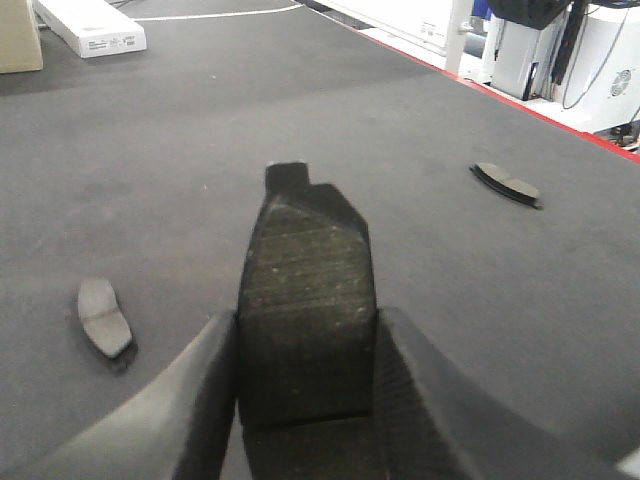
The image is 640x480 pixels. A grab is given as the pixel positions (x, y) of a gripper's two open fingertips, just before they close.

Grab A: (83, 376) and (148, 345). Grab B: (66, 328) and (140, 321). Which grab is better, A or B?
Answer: B

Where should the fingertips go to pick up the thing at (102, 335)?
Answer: [[69, 333], [132, 311]]

